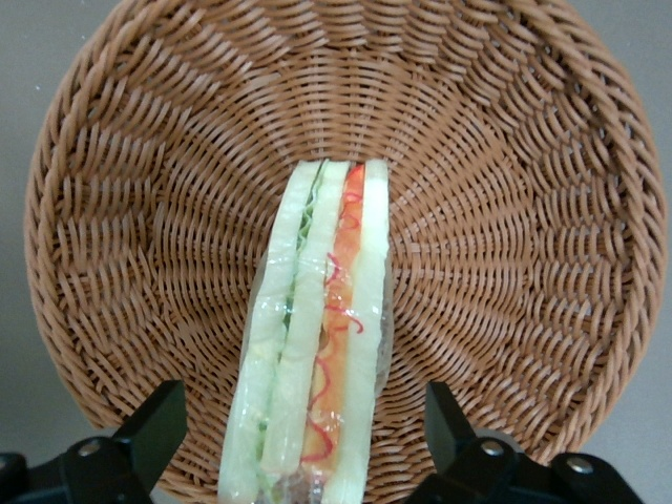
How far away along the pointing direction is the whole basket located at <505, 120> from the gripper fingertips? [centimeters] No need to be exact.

6 cm along the approach axis.

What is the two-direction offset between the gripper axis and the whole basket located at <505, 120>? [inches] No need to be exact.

It's 4 in to the right and 4 in up in the gripper's frame.

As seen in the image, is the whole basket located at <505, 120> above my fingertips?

Yes.

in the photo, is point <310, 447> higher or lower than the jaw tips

In the photo, point <310, 447> appears lower than the jaw tips.

